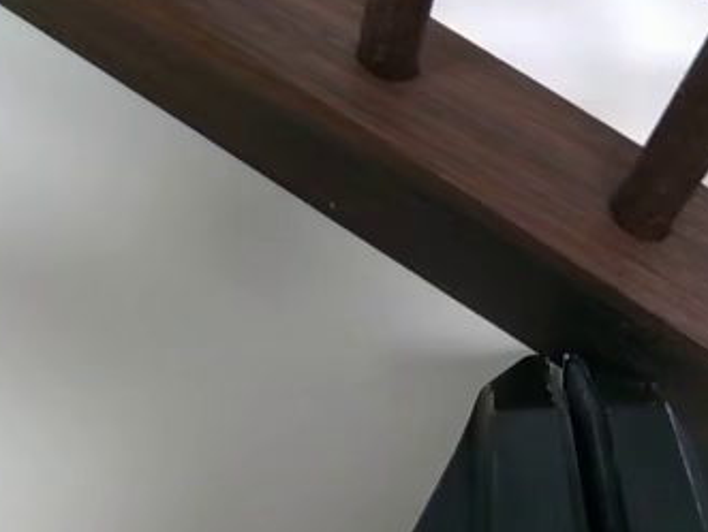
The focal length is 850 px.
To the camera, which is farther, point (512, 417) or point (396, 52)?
point (396, 52)

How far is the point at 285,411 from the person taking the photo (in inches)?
4.07

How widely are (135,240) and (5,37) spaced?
0.039 metres

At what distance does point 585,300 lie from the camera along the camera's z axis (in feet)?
0.308

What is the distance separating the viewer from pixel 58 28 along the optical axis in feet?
0.411

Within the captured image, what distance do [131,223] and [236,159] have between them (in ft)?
0.055

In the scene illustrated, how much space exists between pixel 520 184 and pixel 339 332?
0.030 m

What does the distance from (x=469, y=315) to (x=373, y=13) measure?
0.039m

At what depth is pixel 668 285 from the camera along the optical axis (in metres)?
0.091

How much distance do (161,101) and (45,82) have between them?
1.6cm

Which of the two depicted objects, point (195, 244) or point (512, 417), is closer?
point (512, 417)

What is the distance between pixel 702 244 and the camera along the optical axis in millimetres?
95

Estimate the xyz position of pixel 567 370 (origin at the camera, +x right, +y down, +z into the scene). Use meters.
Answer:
(0.023, 0.011, 0.089)

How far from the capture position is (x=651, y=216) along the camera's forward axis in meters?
0.091

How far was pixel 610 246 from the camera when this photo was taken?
0.093m

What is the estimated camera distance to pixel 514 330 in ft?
0.349

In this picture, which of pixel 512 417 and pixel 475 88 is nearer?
pixel 512 417

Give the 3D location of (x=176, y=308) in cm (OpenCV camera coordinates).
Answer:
(-2.2, 0.5, 10.9)

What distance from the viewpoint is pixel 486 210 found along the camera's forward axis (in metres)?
0.095

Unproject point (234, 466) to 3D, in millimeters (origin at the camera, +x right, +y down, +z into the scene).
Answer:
(-14, 23, 100)

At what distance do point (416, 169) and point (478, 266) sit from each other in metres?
0.014
